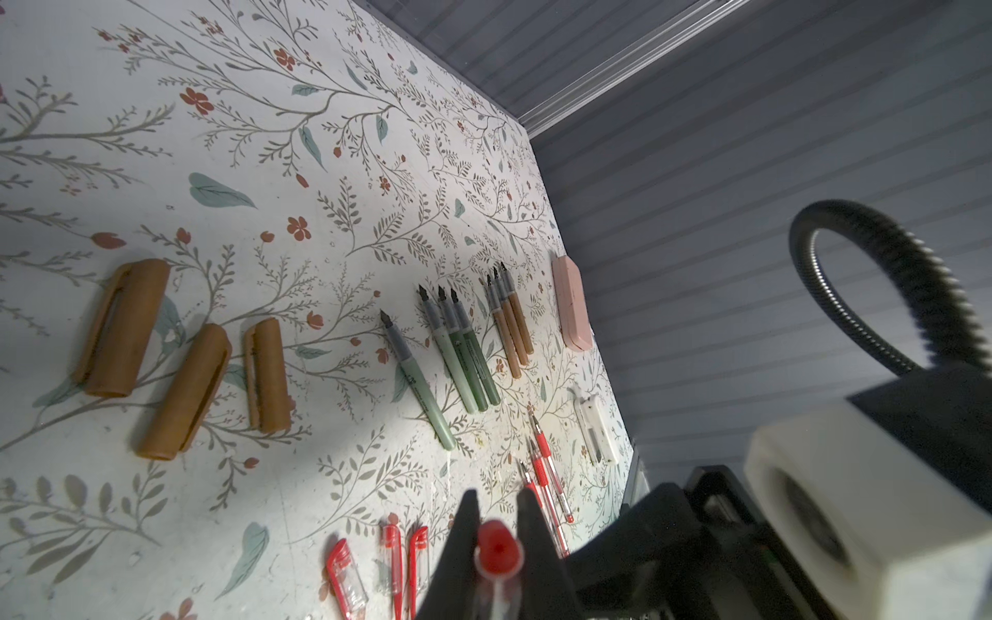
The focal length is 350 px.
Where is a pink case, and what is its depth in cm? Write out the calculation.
Position in the image: (576, 332)
Edge pixels: (561, 256), (580, 351)
Span in pixels = √((580 − 561)² + (351 − 256)²) = 97 px
Real span ≈ 16.6 cm
Depth = focal length × real span ÷ span in pixels = 350 × 16.6 ÷ 97 = 59.9 cm
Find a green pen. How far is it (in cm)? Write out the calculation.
Position in the image: (408, 365)
Edge pixels: (381, 310), (451, 450)
Span in pixels = √((451 − 381)² + (450 − 310)²) = 157 px
Real span ≈ 12.1 cm
Depth = focal length × real span ÷ span in pixels = 350 × 12.1 ÷ 157 = 27.0 cm
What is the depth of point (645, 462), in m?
0.80
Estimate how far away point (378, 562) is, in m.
0.21
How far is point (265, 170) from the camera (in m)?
0.22
